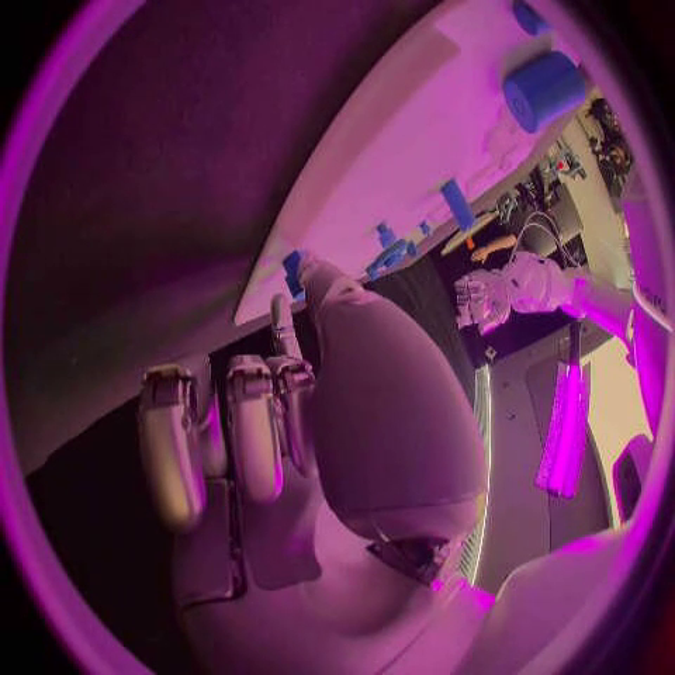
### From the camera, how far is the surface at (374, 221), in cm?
Roughly 13.1 centimetres from the viewpoint.

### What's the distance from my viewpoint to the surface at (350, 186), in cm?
Looks like 7.8 centimetres.

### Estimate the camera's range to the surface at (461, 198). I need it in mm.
Maybe 122 millimetres.

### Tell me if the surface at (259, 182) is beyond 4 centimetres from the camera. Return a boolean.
true

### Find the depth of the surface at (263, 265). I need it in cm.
Approximately 12.4 centimetres.

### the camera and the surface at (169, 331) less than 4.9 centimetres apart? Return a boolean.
false

